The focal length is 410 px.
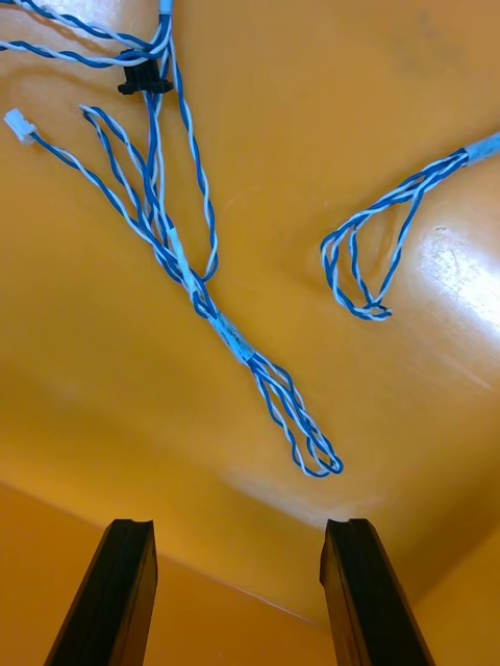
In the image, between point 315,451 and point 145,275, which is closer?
point 145,275

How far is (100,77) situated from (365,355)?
117mm

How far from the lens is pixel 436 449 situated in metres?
0.156

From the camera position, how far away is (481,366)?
0.144 metres

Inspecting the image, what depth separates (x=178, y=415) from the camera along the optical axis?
0.486ft

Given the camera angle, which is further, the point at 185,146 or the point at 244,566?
the point at 244,566

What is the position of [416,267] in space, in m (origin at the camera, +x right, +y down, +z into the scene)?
(0.056, -0.021, 0.132)

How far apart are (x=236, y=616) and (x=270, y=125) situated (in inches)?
7.31

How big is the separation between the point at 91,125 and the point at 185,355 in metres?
0.075

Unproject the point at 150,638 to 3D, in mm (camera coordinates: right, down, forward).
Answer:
(-32, 108, 144)

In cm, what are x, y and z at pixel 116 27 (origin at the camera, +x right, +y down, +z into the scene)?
(-3.3, -8.1, 10.8)

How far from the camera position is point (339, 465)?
15.7 cm

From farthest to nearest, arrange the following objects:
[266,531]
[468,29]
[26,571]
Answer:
[266,531], [26,571], [468,29]

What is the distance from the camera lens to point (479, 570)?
6.66 inches

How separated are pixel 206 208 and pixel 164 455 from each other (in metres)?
0.091

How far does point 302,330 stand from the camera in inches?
5.45

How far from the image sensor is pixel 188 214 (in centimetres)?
12.5

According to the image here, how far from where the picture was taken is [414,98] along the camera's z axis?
0.116 metres

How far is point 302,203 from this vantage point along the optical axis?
12.5 cm

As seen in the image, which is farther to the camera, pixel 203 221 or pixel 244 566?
pixel 244 566

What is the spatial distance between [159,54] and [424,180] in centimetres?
8.1

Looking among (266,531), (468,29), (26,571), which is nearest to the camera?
(468,29)

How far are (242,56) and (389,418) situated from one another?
0.415 feet
